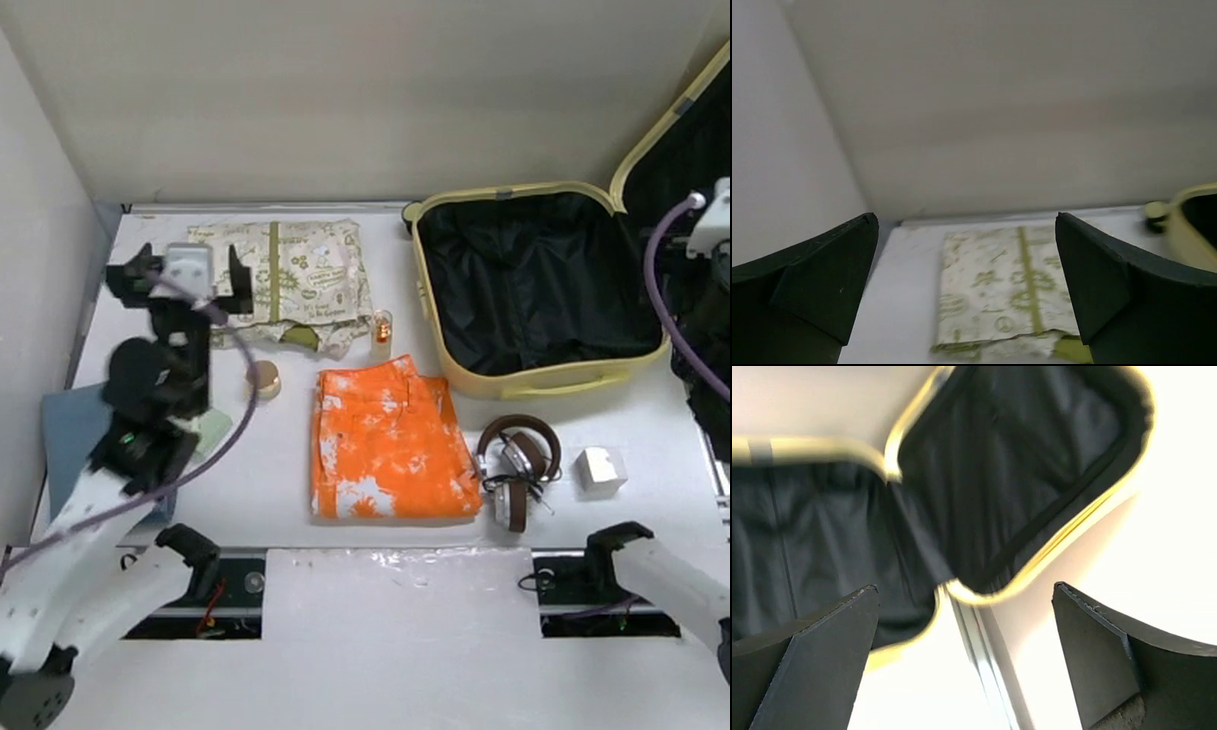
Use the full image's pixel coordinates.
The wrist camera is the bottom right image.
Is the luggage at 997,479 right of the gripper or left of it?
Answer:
Right.
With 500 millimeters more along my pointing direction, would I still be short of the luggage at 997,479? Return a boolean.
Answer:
False
